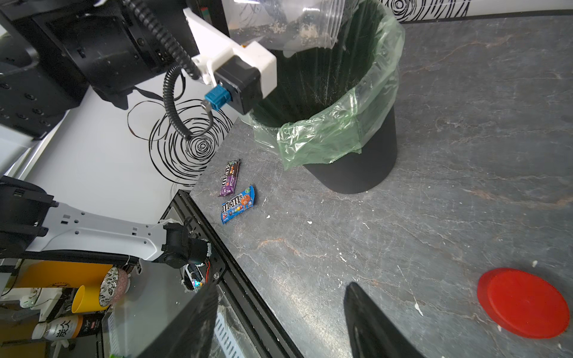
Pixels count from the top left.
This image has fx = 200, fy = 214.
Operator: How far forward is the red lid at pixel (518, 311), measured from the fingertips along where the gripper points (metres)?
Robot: 0.08 metres
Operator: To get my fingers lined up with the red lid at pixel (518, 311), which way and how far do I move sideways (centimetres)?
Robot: 28 centimetres to the right
